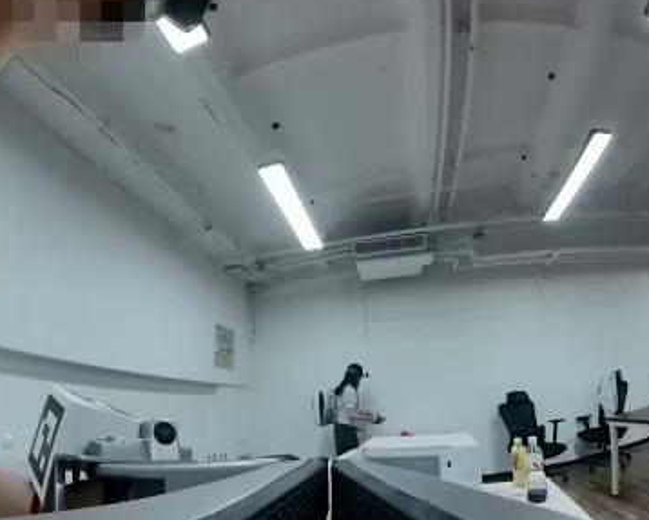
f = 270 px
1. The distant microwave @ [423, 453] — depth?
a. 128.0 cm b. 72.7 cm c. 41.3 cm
b. 72.7 cm
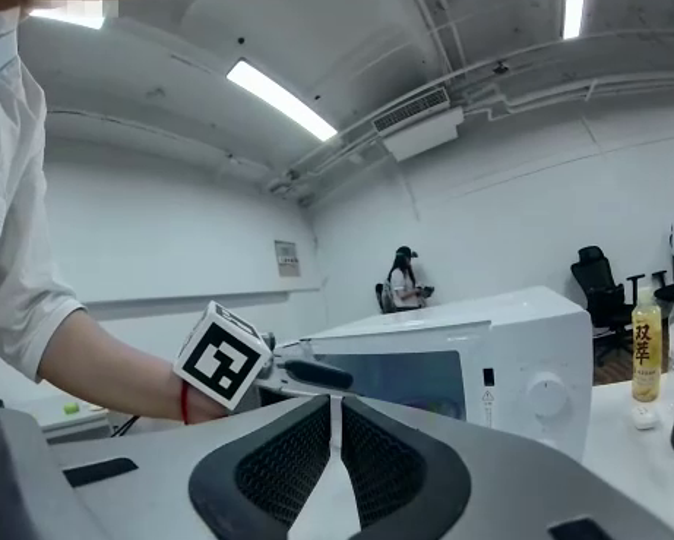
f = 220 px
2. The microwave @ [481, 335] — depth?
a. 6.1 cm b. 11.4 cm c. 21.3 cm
c. 21.3 cm
